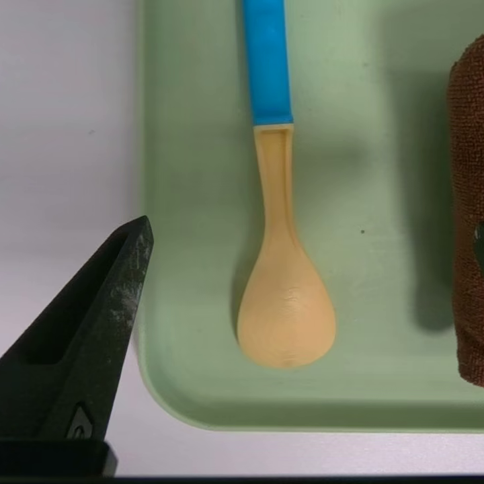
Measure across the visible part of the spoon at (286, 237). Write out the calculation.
True size ≈ 12.6 cm
Endpoints: (286, 53), (286, 367)
Apparent size = 367 − 53 = 314 px
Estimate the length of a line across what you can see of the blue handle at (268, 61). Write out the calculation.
True size ≈ 1.4 cm
Endpoints: (247, 63), (287, 60)
Apparent size = √((287 − 247)² + (63 − 60)²) = 40 px
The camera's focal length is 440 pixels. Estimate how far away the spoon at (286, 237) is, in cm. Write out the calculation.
Distance from the camera = focal length × true size / apparent size = 440 × 12.6 / 314 = 17.7 cm
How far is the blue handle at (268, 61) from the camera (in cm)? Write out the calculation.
Distance from the camera = focal length × true size / apparent size = 440 × 1.4 / 40 = 15.4 cm
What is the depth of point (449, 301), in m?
0.19
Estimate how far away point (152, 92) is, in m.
0.16
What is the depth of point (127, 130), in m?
0.17
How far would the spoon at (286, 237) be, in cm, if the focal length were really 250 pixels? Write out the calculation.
Distance from the camera = focal length × true size / apparent size = 250 × 12.6 / 314 = 10.0 cm
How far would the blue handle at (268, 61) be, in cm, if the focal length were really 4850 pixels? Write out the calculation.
Distance from the camera = focal length × true size / apparent size = 4850 × 1.4 / 40 = 169.8 cm
